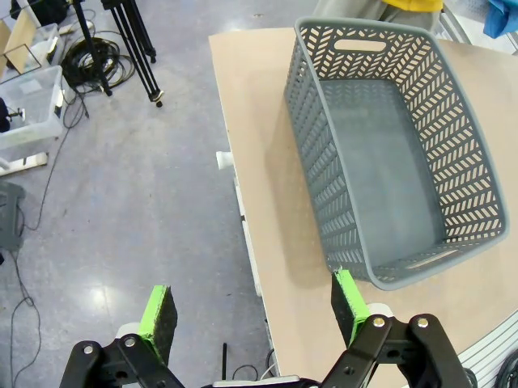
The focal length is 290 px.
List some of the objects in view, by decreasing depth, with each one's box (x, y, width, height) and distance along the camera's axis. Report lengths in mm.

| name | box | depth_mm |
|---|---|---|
| coiled black cable | [61, 36, 73, 57] | 1349 |
| clear plastic bin | [0, 66, 70, 84] | 1291 |
| clear plastic bin | [1, 23, 63, 60] | 1256 |
| black tripod | [72, 0, 91, 108] | 1092 |
| gray plastic basket | [285, 19, 222, 271] | 390 |

